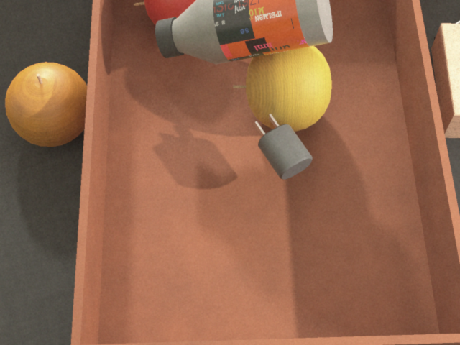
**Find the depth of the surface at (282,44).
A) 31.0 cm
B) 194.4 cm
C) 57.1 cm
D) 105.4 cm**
C

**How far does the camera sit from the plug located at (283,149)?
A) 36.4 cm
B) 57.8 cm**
B

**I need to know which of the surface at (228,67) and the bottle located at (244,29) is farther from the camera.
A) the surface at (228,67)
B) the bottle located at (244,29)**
A

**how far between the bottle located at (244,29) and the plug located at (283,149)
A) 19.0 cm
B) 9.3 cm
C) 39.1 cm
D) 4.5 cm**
B

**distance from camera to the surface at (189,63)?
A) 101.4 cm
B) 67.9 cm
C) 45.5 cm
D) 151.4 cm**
B

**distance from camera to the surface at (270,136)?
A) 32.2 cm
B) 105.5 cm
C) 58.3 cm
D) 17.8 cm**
C

